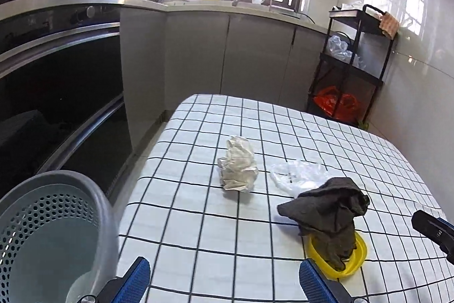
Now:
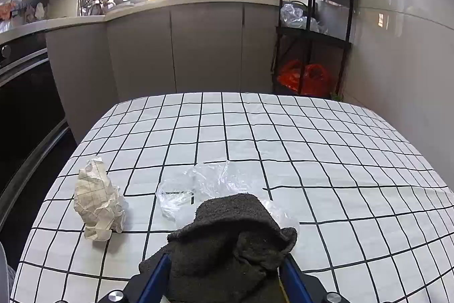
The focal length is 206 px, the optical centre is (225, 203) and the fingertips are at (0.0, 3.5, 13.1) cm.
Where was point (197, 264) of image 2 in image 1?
[326, 206]
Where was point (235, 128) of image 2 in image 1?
[304, 139]
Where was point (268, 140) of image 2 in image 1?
[326, 153]
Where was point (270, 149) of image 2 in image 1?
[329, 159]
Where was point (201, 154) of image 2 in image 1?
[287, 152]
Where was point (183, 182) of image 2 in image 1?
[285, 169]
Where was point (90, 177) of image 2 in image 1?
[241, 147]
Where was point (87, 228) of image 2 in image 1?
[233, 182]
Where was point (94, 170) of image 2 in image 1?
[241, 143]
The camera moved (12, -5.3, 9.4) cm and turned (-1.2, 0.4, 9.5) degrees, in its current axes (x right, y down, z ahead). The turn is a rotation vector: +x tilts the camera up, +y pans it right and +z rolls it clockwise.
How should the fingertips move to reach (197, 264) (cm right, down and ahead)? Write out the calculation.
Match in image 1: (326, 206)
Lens distortion: too large to triangulate
Depth ~ 10.8 cm
Right of the camera = (x - centre x) * depth / focal length = (197 - 225) * 10.8 / 206 = -1.5 cm
Down from the camera = (y - centre y) * depth / focal length = (264 - 203) * 10.8 / 206 = 3.2 cm
From the fingertips = (right, down, depth) - fingertips = (-1.5, 3.2, 10.8) - (0.0, 3.5, 13.1) = (-1.5, -0.3, -2.3) cm
If I closed now, would that point be between the fingertips? yes
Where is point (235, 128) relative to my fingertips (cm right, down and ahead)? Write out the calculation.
Match in image 1: (304, 139)
Lens distortion: too large to triangulate
Depth ~ 29.3 cm
Right of the camera ~ 1.6 cm
Down from the camera ~ -11.2 cm
From the fingertips = (right, down, depth) - fingertips = (1.6, -11.2, 29.3) - (0.0, 3.5, 13.1) = (1.6, -14.7, 16.2) cm
If I closed now, would that point be between the fingertips? no
